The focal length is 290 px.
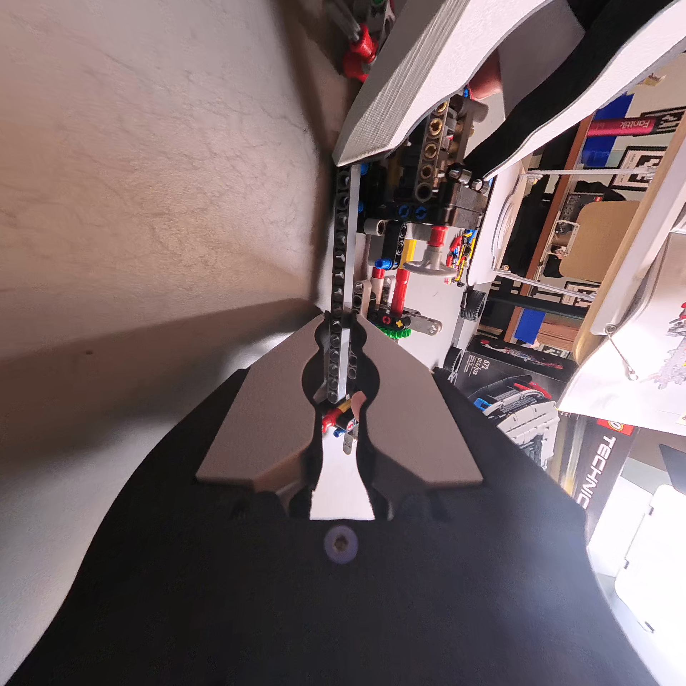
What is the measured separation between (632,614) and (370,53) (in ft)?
2.56

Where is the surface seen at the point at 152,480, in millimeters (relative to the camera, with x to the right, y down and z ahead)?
(-42, 30, 63)

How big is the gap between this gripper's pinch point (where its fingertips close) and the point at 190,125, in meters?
0.10

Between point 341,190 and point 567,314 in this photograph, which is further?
point 567,314

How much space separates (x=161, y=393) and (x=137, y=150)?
6.9 centimetres

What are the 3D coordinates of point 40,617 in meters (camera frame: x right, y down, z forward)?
(-0.092, 0.083, 0.087)

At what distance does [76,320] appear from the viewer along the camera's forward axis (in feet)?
0.24

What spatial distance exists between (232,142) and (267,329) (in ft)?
0.22

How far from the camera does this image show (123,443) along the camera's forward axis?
91 mm

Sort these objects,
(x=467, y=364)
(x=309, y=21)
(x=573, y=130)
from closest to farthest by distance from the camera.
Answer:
(x=309, y=21) < (x=467, y=364) < (x=573, y=130)

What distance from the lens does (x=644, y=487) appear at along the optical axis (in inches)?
19.06

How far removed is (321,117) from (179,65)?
0.05 metres

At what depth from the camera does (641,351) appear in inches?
13.67

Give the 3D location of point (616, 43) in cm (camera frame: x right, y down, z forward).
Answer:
(8.9, -9.8, 9.4)

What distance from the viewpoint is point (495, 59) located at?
13.3cm

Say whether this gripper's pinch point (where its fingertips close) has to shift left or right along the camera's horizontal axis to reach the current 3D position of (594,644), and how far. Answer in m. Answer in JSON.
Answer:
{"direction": "right", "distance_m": 0.035}

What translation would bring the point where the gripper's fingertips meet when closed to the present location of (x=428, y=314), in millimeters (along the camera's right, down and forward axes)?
(88, -15, 144)

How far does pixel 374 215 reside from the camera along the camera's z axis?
13.7 cm

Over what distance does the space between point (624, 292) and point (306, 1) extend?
40.6 cm

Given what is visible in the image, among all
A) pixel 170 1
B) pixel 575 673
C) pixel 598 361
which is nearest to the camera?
pixel 575 673

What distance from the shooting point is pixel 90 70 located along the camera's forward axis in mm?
61

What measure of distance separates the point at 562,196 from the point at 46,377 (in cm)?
168.4

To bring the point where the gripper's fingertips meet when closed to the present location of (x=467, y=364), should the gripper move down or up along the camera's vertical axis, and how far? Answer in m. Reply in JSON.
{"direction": "down", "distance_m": 0.054}

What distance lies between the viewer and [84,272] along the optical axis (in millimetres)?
70

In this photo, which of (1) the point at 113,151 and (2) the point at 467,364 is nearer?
(1) the point at 113,151

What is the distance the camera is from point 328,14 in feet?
0.32

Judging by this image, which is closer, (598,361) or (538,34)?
(538,34)
